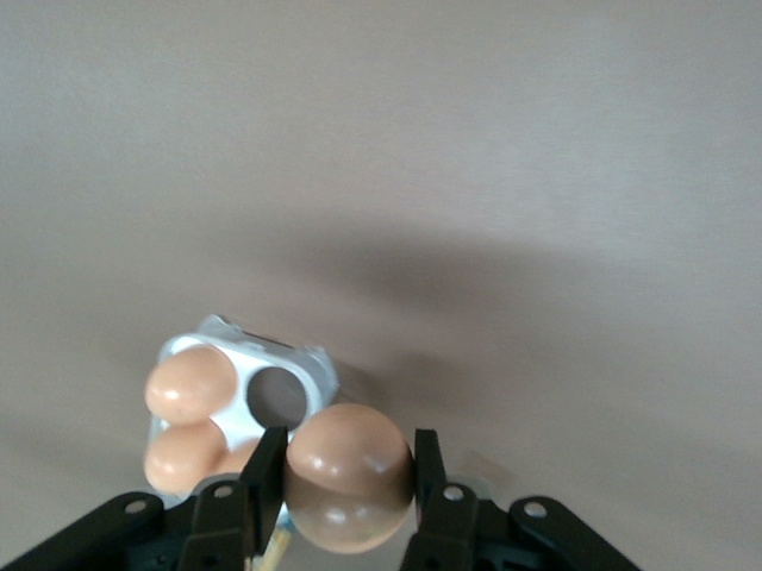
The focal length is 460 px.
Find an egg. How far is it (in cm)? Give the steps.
Location: (192, 383)
Opposite edges: (150, 408), (232, 362)
Apparent size = √((232 − 150)² + (408 − 362)²) = 94 px
True size ≈ 4.7 cm
Distance = focal length × true size ÷ apparent size = 460 × 4.7 ÷ 94 = 23.0 cm
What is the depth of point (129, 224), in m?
0.303
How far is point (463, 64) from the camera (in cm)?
24.1
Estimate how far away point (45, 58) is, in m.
0.301
